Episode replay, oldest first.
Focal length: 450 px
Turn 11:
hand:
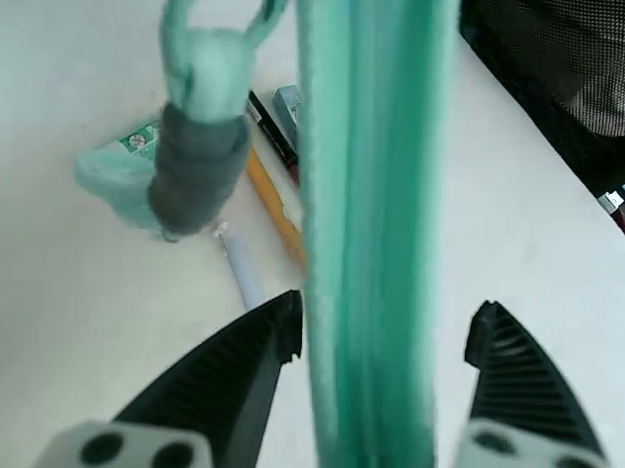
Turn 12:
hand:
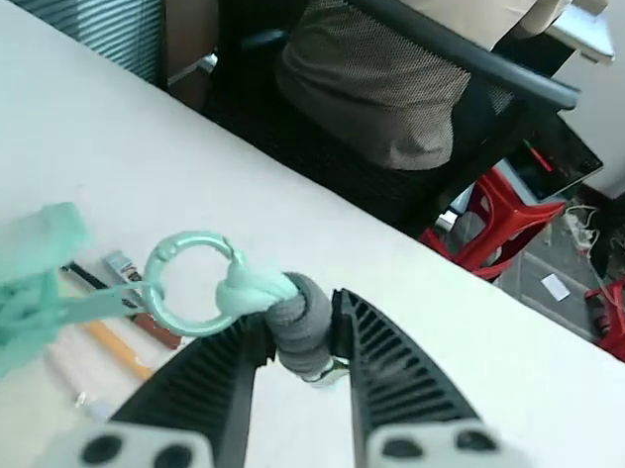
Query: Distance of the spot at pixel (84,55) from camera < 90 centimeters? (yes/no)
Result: yes
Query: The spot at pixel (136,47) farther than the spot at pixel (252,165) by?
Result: Roughly 67.9 centimeters.
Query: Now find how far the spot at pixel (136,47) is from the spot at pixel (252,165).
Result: 88.6 centimeters
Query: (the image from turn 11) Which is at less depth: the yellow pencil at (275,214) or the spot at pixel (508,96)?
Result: The yellow pencil at (275,214), I think.
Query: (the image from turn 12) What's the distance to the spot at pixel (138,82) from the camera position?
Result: Looks like 52.8 centimeters.
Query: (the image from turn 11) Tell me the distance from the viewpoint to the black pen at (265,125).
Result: I'd say 32.0 centimeters.
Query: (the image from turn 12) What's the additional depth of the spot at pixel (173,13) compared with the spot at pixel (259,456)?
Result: Close to 83.2 centimeters.
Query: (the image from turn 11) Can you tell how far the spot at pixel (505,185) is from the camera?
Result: Roughly 39.5 centimeters.
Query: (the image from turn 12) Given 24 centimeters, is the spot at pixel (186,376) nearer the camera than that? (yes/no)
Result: yes
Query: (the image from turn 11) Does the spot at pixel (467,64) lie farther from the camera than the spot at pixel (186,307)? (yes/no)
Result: yes
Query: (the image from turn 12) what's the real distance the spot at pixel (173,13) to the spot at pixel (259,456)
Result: Looks like 115.6 centimeters.
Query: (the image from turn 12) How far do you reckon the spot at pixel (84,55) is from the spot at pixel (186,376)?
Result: Estimated: 54.5 centimeters.
